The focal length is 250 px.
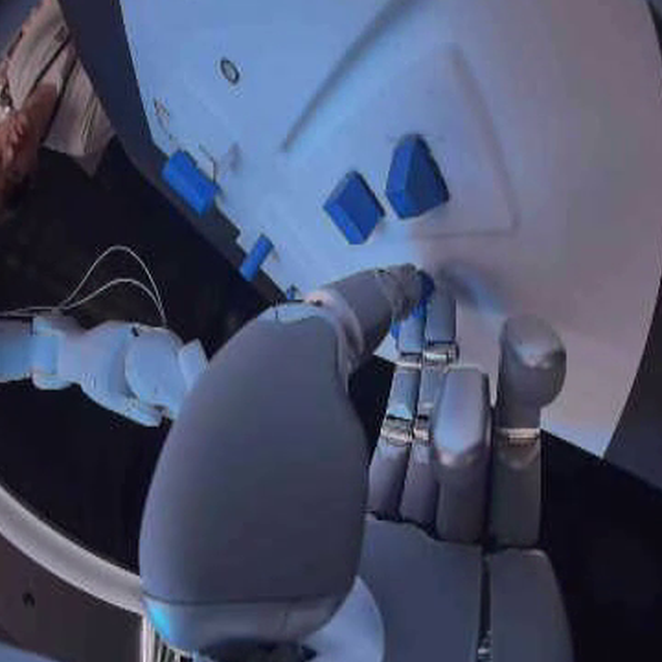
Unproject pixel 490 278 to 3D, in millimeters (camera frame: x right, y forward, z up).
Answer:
(70, 96, 21)

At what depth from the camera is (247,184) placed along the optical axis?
187 millimetres

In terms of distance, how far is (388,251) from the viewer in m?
0.13

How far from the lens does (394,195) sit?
0.234 ft

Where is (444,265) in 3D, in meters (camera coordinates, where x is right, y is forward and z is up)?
(0.054, 0.112, 0.026)

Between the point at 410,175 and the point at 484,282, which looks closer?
the point at 410,175

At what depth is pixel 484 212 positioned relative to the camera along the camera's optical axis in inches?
2.77

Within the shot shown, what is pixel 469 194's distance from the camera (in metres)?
0.07

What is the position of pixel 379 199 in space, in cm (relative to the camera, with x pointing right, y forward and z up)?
(2.0, 10.2, 4.6)

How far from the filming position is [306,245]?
197 mm

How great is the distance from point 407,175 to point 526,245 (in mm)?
48

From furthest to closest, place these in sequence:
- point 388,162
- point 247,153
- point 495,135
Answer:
point 247,153
point 388,162
point 495,135

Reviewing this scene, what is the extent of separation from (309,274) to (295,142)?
0.13 meters

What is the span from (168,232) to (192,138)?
1.763 ft

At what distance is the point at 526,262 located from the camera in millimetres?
75

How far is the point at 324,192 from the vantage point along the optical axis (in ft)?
0.42

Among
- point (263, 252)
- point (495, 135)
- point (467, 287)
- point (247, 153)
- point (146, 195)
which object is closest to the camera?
point (495, 135)

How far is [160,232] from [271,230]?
51.8cm

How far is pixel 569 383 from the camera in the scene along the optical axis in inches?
3.73

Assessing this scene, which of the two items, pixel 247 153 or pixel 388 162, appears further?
pixel 247 153

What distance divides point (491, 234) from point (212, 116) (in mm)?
173

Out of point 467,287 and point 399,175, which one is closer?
point 399,175

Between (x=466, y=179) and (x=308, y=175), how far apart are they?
86 millimetres
